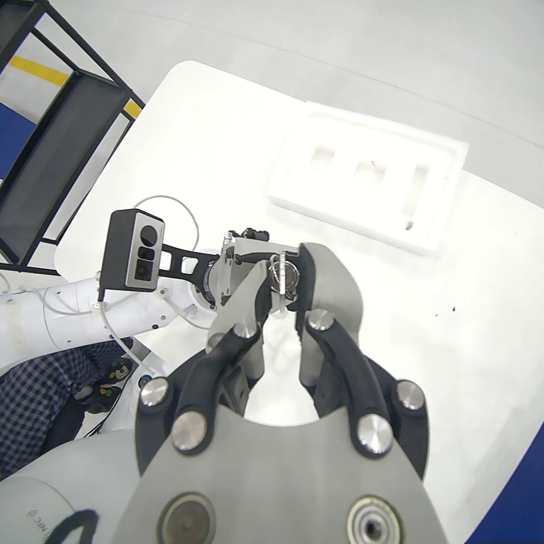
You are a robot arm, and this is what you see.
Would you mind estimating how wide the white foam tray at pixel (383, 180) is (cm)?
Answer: 21.4
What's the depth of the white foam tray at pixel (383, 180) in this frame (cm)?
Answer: 42.9
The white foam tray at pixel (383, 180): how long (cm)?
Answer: 31.4
